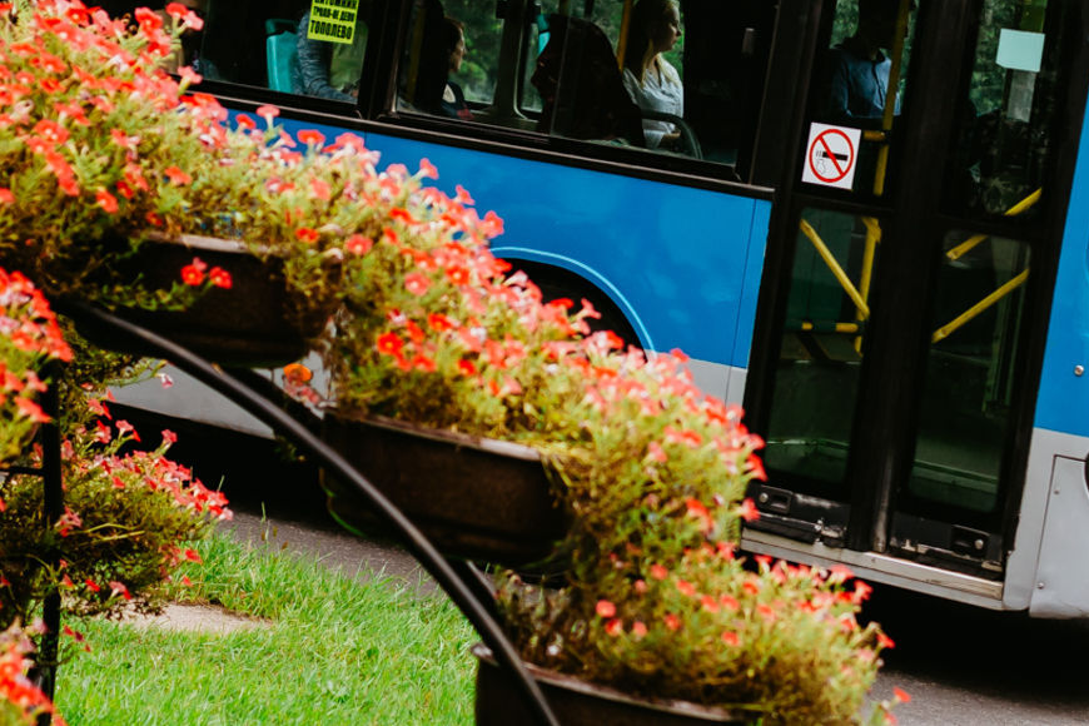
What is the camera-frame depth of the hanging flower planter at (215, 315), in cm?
645.3
